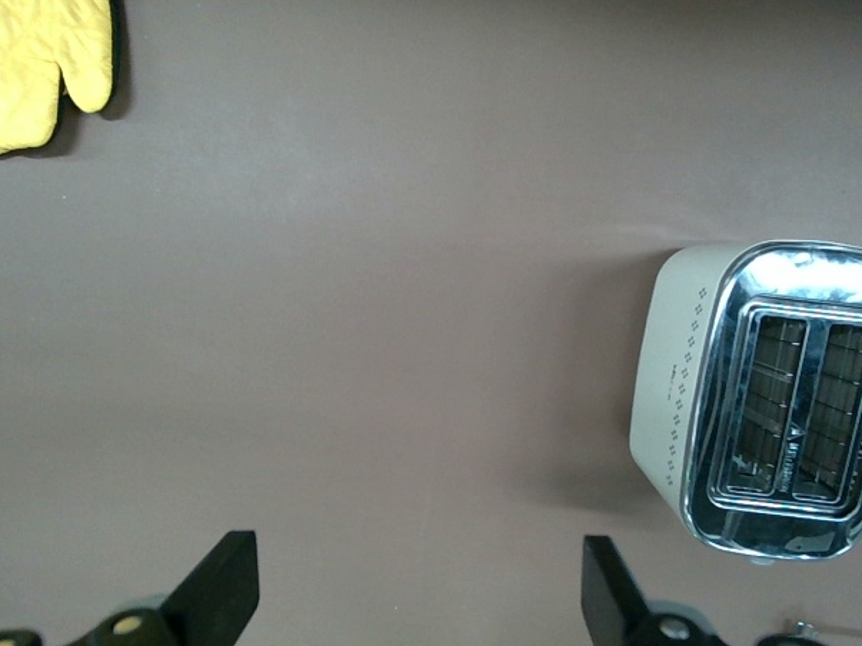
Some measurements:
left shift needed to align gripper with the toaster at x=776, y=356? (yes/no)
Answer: no
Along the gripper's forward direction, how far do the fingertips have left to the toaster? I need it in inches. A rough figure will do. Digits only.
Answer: 11
